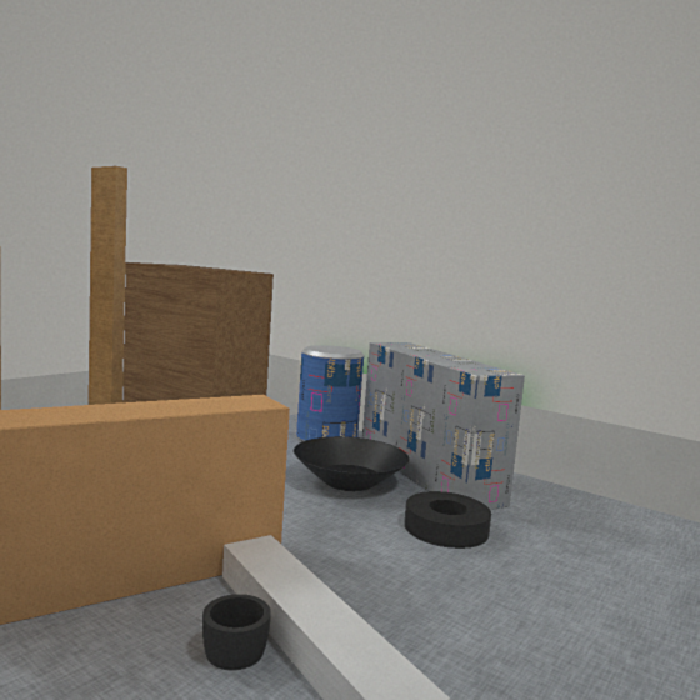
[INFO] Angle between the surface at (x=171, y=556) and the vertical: 0°
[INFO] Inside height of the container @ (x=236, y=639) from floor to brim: 2cm
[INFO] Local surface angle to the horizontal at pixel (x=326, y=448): 43°
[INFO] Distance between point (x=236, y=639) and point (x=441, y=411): 31cm
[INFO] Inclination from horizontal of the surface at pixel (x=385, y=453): 44°
